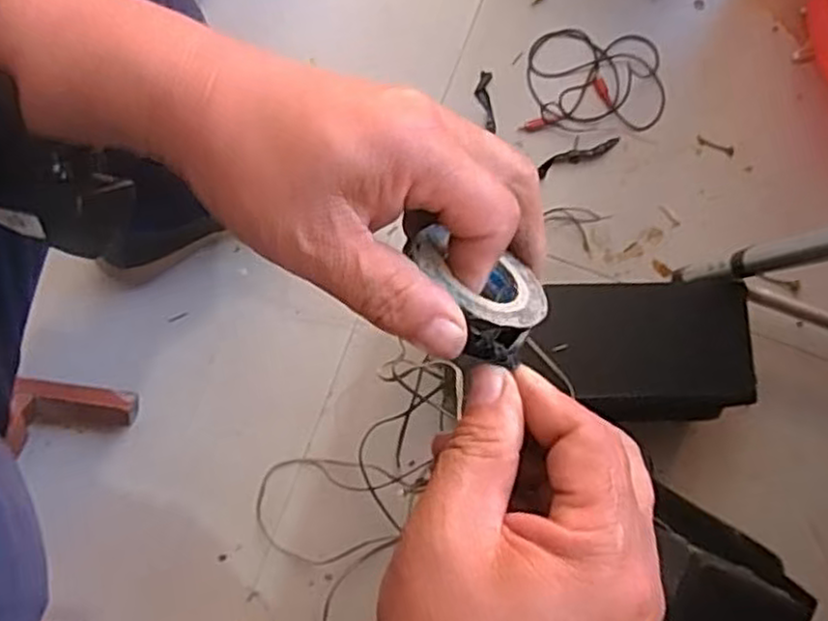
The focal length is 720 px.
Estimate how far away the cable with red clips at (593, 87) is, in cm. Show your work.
Edges: (525, 82), (664, 82)
Physical span ≈ 16.3 cm
Apparent span = 664 − 525 = 139 px
Distance from the camera = focal length × physical span ÷ apparent span = 720 × 16.3 ÷ 139 = 84.4 cm
